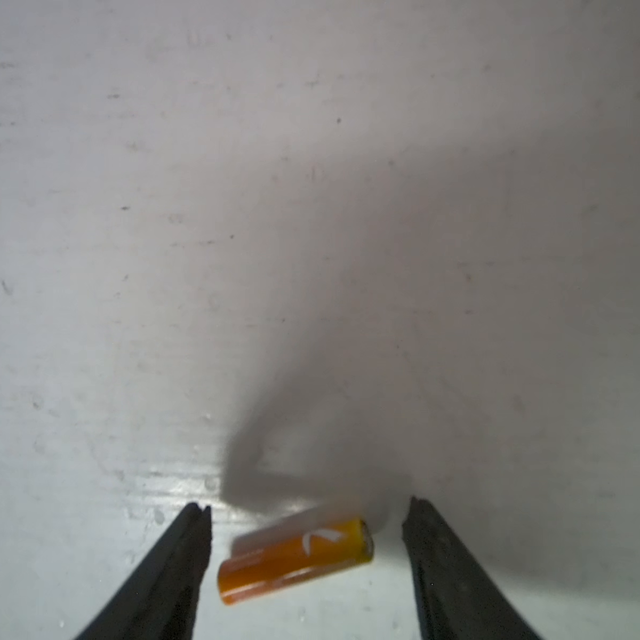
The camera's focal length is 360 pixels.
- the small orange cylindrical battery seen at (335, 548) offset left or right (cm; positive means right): +0.8
